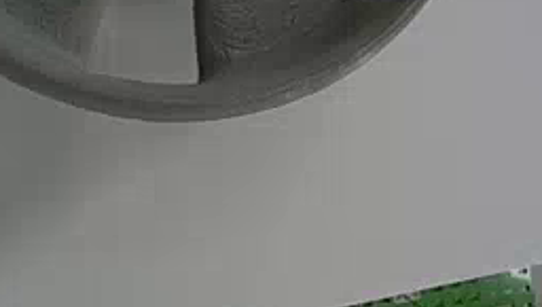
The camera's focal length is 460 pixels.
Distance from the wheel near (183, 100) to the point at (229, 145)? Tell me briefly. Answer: My estimate is 0.122 m.
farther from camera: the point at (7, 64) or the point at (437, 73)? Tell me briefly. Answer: I'd go with the point at (437, 73).
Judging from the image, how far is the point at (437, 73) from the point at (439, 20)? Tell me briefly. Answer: It's about 0.035 m.
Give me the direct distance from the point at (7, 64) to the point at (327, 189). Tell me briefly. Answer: It comes to 0.212 m.
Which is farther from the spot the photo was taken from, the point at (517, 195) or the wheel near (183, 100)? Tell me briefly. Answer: Probably the point at (517, 195).
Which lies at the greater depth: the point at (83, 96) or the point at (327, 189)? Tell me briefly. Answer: The point at (327, 189) is further away.
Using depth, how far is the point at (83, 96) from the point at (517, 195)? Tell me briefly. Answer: 0.300 m
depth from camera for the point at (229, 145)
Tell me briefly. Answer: Looks like 0.296 m.
